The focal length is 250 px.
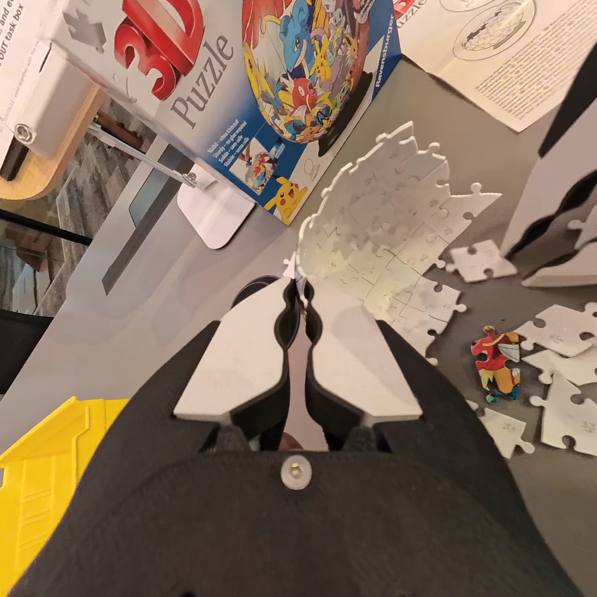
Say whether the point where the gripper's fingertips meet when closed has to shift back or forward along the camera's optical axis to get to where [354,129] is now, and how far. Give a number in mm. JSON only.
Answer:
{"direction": "forward", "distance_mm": 107}

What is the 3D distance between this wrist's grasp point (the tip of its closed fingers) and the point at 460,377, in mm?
126

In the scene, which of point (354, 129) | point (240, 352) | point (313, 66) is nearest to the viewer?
point (240, 352)

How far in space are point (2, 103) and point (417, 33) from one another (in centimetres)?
35.1

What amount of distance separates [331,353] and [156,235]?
42.9cm

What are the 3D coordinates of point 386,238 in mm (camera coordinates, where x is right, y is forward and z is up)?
(63, 178, 42)

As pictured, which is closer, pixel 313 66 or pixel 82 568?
pixel 82 568

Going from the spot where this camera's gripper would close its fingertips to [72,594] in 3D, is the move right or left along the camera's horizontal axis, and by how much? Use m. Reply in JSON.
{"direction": "left", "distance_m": 0.033}

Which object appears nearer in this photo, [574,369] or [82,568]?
[82,568]

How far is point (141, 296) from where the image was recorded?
39.8 cm

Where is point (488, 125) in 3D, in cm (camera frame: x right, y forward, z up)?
(14.2, 18.7, 12.9)

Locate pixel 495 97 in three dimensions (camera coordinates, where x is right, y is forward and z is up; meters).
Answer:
(0.148, 0.188, 0.150)

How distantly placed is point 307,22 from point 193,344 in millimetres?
223

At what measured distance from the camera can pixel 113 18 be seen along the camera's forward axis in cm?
11.6

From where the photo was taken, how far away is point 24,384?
0.606 meters

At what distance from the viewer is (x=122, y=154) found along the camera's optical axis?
2219 mm

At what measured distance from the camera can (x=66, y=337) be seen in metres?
0.524

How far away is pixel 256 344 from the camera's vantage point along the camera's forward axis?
0.083 m

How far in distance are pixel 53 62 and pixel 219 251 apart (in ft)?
0.631

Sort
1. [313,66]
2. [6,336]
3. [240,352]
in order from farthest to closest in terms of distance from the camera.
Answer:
[6,336] > [313,66] > [240,352]

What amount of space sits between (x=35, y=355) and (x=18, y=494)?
1.439 feet

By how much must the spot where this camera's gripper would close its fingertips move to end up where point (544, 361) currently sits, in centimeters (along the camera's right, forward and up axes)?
(14.1, 0.1, -4.6)

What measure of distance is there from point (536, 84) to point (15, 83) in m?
0.378

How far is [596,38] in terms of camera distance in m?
0.163

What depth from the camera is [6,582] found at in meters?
0.266

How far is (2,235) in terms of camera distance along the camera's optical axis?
2967 millimetres

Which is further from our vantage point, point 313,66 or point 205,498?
point 313,66
